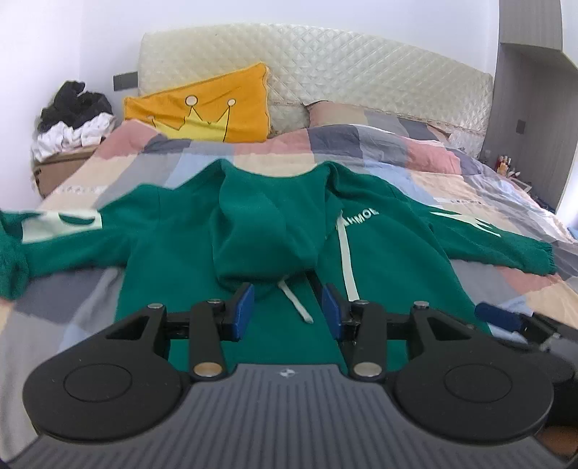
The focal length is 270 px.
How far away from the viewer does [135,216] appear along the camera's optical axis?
0.45m

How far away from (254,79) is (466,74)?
1.07m

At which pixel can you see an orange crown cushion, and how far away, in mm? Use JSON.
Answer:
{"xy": [206, 105], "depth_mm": 945}

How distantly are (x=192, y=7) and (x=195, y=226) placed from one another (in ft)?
3.85

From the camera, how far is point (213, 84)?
944mm

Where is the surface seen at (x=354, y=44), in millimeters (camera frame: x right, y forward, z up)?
(290, 985, 803)

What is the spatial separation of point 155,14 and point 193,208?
3.908 ft

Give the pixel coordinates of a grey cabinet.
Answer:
(531, 108)

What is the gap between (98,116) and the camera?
3.073 feet

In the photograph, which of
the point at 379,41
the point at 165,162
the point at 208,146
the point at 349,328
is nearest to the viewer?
the point at 349,328

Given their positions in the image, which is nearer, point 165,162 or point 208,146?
point 165,162

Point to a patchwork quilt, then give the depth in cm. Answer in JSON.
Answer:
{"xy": [452, 188], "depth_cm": 78.3}

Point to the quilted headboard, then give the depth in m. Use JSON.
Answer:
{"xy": [325, 61], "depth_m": 1.023}

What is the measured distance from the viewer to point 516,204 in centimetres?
71.2

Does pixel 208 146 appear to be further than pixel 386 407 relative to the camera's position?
Yes

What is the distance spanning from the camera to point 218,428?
4.1 centimetres

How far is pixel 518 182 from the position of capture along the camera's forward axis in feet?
3.69

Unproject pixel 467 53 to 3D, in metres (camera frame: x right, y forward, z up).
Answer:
(0.965, 0.995, 0.933)

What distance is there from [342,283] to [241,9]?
124.6 centimetres

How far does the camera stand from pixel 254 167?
748 millimetres

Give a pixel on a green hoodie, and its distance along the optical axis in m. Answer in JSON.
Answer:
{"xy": [173, 249], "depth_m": 0.372}

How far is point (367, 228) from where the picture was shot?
46.0 cm
